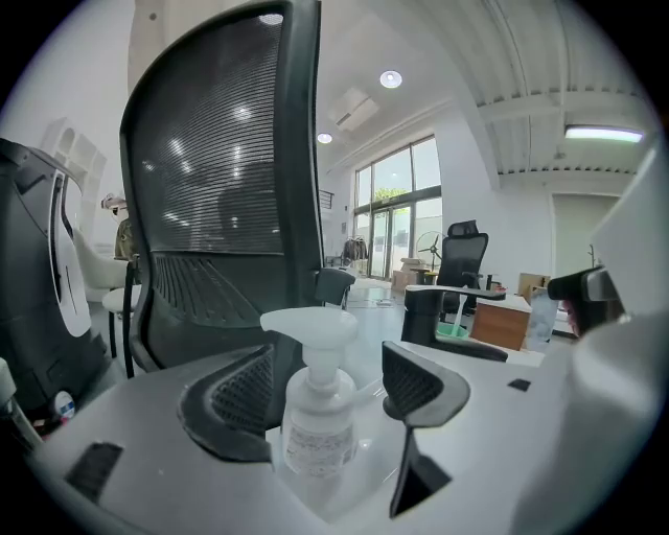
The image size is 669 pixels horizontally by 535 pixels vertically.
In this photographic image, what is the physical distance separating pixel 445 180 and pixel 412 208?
1.192 meters

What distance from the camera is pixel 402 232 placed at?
4.297 metres

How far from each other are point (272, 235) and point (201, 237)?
0.354 ft

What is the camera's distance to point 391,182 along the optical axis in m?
4.515

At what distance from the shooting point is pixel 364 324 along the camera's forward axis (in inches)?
60.91

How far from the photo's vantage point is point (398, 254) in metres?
4.406

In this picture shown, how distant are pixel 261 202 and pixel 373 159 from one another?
6289mm

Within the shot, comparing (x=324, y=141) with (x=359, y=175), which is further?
(x=359, y=175)

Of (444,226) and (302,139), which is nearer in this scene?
(302,139)

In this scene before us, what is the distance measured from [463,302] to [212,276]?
42.7cm

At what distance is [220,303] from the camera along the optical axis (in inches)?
7.59

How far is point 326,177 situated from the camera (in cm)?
606.6

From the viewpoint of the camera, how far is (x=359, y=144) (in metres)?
4.578

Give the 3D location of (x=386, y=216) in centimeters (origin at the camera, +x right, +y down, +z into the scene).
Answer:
(180.2, -164.5, 477.3)

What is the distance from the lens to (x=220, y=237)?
0.536 ft

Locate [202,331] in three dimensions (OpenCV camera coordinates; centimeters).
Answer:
(-19.8, 9.9, 19.6)

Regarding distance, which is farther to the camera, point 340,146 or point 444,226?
point 340,146
